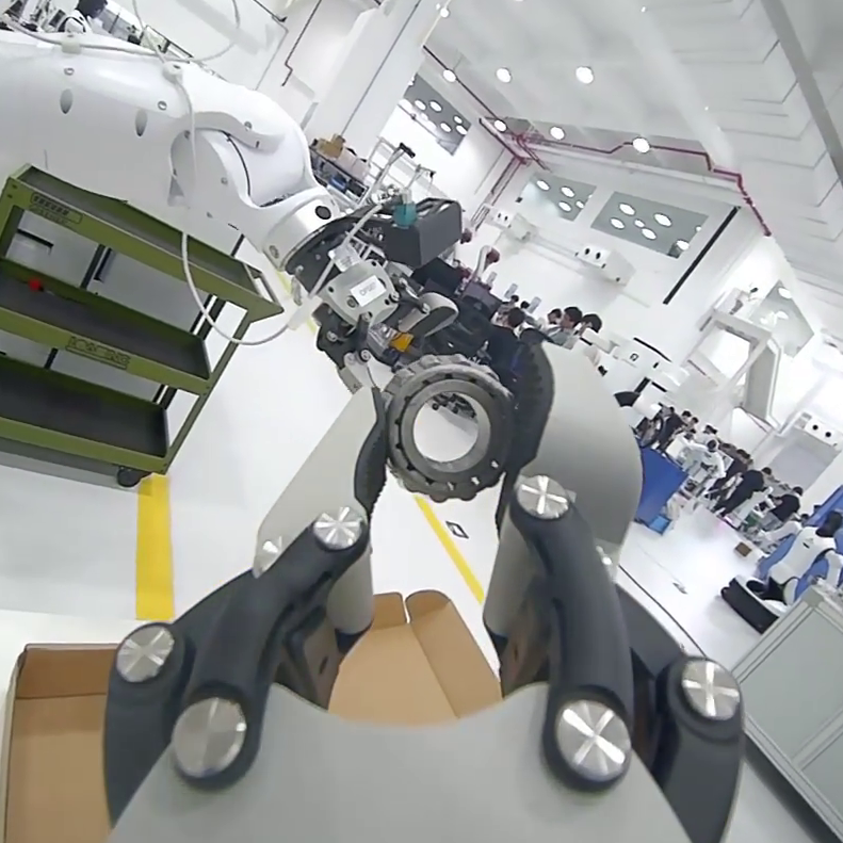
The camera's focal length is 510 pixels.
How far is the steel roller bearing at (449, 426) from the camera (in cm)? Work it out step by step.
Actual size ≈ 3.5 cm
Endpoints: (447, 356), (452, 498)
Size in the image = √((452 − 447)² + (498 − 356)²) = 142 px
Depth = focal length × actual size / size in the image = 510 × 3.5 / 142 = 12.6 cm
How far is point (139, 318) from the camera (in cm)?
157.1
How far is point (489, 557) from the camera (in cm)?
243.4
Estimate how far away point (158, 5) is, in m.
5.492
